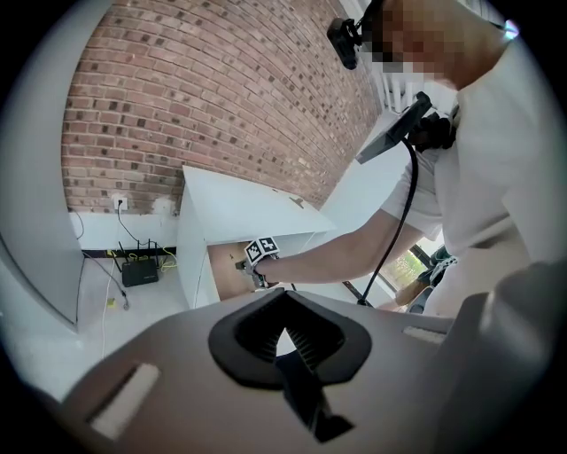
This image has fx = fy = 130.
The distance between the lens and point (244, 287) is 59.9 centimetres.
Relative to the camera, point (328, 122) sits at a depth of 111.2 centimetres.
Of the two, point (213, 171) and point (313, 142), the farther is point (313, 142).
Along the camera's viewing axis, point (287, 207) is 97.6 centimetres out.
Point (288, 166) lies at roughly 120.6 centimetres from the camera.
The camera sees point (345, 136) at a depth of 140.5 centimetres.
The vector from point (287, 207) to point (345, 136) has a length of 130.6 centimetres.
